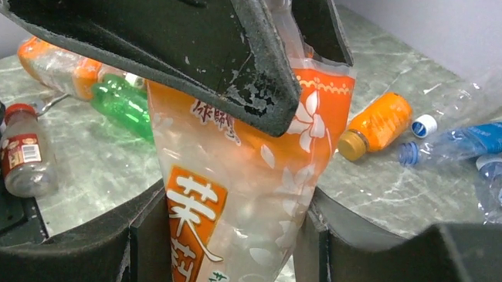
If the goal is to get the green bottle at <119, 101> farther from the photo's vertical midline, should I tap its right or left side? -> right
Seen from the camera, which direction should I sweep my arm to get from the green bottle at <119, 101> over to the cap at <424, 126>: left or right? -> right
